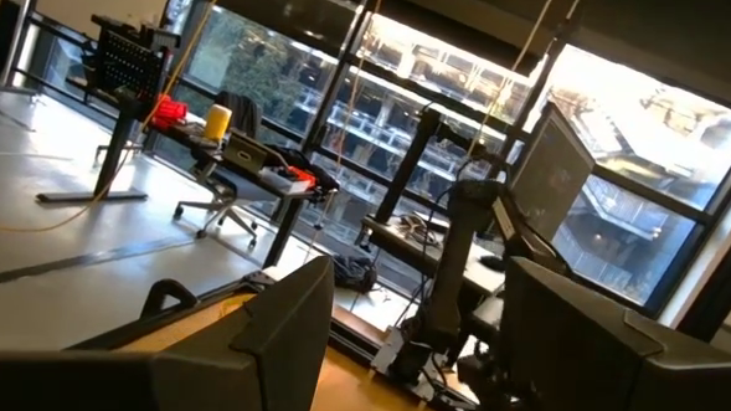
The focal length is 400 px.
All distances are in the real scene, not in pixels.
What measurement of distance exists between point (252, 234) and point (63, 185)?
1.399m

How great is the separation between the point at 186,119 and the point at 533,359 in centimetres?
291.3

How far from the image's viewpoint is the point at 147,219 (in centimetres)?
311.6

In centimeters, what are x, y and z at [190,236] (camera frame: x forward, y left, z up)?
(317.2, 136.4, -24.3)

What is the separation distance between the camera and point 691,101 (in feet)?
9.723

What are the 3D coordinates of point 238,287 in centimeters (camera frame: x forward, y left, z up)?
(81.5, 25.4, -16.5)

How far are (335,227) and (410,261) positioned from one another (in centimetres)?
257.4

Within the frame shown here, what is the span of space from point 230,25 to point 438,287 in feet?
13.141

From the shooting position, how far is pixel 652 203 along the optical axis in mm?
3148

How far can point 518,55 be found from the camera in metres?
3.206

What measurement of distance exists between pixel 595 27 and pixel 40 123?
5035 mm

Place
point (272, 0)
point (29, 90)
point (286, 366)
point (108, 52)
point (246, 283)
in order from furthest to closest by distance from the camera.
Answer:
point (29, 90) → point (272, 0) → point (108, 52) → point (246, 283) → point (286, 366)

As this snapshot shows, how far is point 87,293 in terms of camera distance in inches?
80.57

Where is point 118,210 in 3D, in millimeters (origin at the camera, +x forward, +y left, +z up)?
(3030, 1834, -37)

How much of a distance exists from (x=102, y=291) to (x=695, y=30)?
165.26 inches

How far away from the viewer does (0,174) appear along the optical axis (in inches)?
109.01

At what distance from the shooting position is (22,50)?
4.263m

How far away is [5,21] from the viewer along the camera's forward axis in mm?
4074

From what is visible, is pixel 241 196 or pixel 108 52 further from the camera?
pixel 241 196

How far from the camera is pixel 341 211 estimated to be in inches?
148.40

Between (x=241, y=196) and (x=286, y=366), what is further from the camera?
(x=241, y=196)

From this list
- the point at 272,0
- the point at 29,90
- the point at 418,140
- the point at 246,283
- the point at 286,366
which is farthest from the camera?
the point at 29,90

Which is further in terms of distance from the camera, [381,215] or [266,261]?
[266,261]
